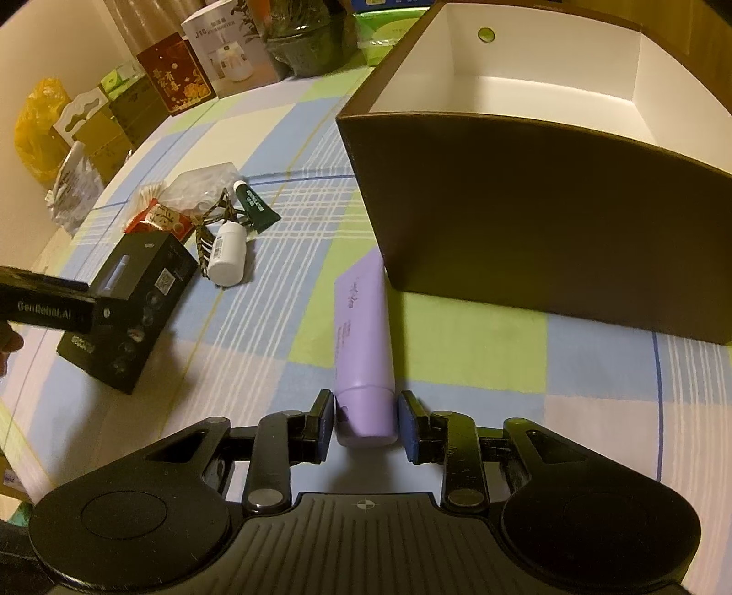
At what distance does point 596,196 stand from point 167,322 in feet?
0.934

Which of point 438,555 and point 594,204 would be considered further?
point 594,204

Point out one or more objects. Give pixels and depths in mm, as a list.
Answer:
- black box [133, 293]: 202 mm
- purple tube [364, 339]: 147 mm
- large brown bin [549, 220]: 120 mm

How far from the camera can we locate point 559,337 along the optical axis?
0.168 m

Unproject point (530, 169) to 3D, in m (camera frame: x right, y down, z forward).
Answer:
(0.059, -0.053, 0.103)

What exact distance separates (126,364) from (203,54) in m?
0.537

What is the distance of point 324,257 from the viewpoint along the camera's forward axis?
9.35 inches

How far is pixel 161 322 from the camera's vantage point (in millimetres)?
235

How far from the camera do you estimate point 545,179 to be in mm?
104

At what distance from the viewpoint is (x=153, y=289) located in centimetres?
22.3

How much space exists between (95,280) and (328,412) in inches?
9.70

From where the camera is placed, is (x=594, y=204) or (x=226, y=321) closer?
(x=594, y=204)

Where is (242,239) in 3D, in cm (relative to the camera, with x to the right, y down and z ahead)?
(-9.3, -5.9, 24.5)

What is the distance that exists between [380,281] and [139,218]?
0.268 m

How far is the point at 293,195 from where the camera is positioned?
0.284 meters

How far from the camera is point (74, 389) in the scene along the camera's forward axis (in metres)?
0.231

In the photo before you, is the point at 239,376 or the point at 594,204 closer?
the point at 594,204

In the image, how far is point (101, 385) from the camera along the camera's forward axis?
0.226 m
